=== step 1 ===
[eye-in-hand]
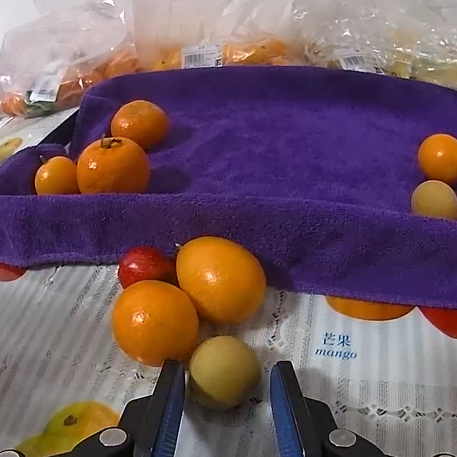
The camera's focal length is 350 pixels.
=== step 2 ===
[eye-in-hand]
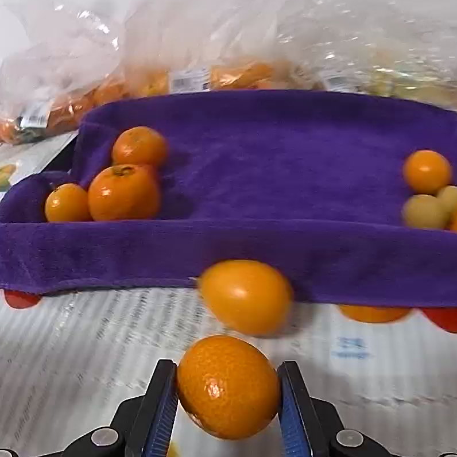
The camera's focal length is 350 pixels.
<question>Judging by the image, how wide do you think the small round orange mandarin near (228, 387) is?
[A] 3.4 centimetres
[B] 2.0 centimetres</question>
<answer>A</answer>
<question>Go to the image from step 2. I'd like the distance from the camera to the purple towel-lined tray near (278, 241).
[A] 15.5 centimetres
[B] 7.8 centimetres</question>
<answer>A</answer>
